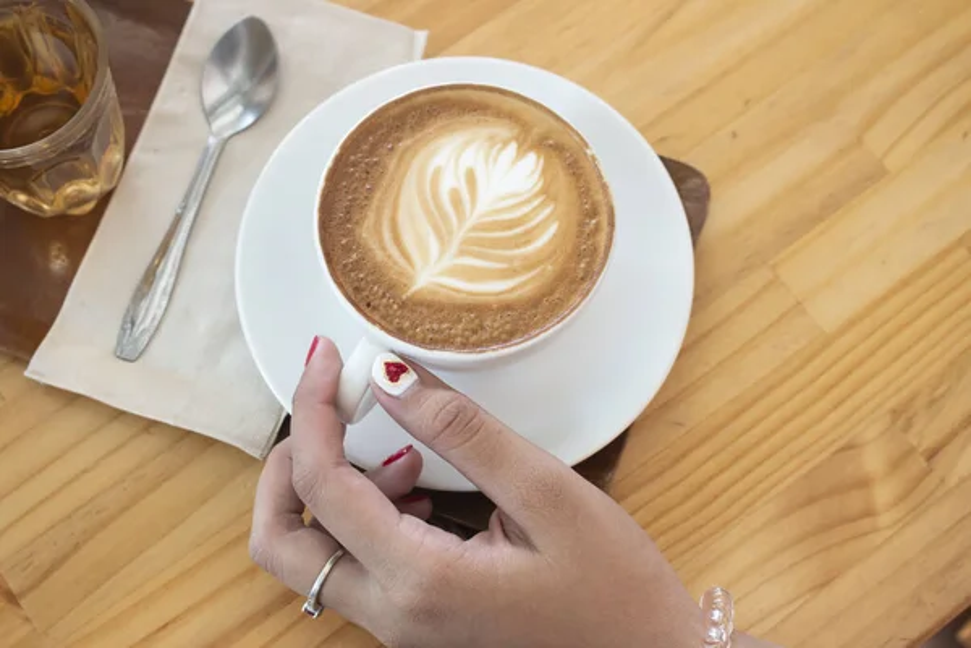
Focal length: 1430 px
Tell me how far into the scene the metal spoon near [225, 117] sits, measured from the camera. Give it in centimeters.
It's roughly 51.4 cm from the lens.
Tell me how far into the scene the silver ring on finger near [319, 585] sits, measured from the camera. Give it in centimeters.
It's roughly 44.1 cm from the lens.
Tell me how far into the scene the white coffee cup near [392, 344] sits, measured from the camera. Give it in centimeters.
It's roughly 44.1 cm from the lens.
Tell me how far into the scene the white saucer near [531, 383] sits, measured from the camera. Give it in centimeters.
It's roughly 47.9 cm from the lens.
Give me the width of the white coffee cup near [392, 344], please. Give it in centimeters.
Somewhere near 8.1 cm.
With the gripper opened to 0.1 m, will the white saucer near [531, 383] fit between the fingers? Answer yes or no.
no
